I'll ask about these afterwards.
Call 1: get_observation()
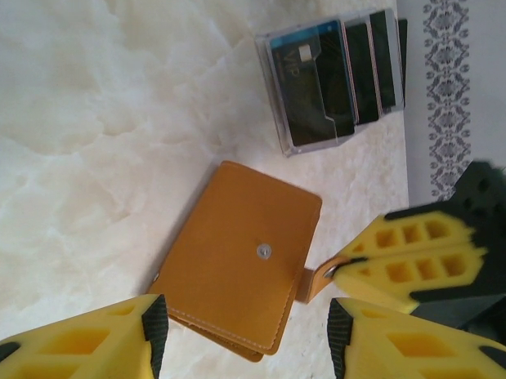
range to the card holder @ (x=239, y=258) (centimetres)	19.2
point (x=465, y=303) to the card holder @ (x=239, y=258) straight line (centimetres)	11.3
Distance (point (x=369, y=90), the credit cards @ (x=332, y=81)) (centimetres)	4.4
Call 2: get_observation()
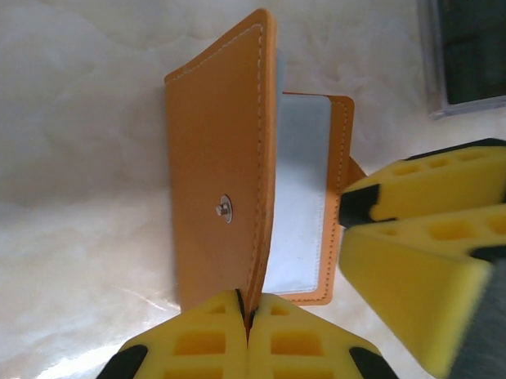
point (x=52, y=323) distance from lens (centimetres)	12.8
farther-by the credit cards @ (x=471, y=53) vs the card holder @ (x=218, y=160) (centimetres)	10.0
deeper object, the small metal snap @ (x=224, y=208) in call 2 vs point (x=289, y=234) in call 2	point (x=289, y=234) in call 2
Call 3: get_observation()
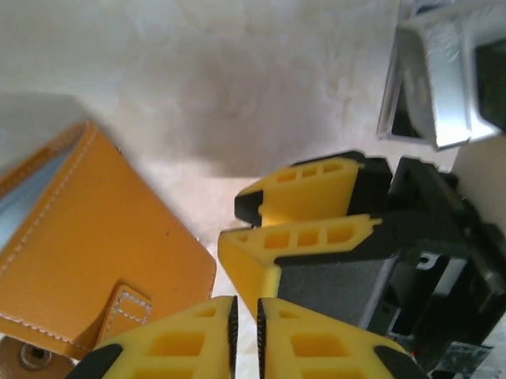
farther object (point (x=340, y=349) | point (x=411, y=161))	point (x=411, y=161)
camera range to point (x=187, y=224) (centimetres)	18.1
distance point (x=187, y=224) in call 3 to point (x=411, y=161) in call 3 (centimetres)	11.9
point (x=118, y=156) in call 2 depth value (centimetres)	13.4
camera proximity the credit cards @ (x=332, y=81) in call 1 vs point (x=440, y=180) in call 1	credit cards @ (x=332, y=81) in call 1
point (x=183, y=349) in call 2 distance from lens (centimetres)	6.8
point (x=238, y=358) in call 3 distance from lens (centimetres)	25.0
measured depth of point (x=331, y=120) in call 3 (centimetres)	23.1
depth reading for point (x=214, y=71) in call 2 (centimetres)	9.7
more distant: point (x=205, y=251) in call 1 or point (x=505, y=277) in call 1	point (x=205, y=251) in call 1
